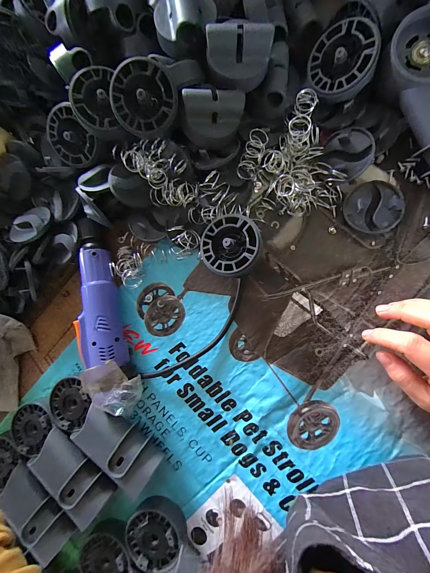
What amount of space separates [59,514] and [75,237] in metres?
0.328

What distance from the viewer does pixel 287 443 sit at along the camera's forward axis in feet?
0.936

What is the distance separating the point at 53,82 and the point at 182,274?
0.301 meters

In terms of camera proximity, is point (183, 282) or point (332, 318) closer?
point (332, 318)

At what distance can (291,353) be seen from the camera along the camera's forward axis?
11.54 inches

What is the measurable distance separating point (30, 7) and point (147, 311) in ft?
1.252

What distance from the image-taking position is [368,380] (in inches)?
10.97

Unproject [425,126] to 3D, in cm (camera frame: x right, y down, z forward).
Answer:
(20.6, -15.7, 25.0)

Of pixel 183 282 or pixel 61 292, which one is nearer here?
pixel 183 282

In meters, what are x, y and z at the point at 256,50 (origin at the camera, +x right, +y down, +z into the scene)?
(0.041, -0.232, 0.252)

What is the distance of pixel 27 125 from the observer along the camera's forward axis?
1.181 ft

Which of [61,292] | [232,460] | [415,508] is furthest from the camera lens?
[61,292]

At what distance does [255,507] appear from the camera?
0.285 metres

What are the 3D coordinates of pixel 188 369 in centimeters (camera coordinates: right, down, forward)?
(-3.2, 10.2, 31.3)

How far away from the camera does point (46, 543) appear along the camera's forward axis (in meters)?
0.291

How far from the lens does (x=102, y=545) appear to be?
0.995ft

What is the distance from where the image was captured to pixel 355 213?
0.915 ft

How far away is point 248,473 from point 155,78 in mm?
427

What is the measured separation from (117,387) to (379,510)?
0.250 metres

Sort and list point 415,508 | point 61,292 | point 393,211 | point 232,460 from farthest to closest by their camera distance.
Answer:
1. point 61,292
2. point 232,460
3. point 393,211
4. point 415,508

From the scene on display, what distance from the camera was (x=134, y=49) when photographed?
0.294 metres

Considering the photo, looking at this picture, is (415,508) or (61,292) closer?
(415,508)

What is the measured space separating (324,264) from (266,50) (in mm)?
225
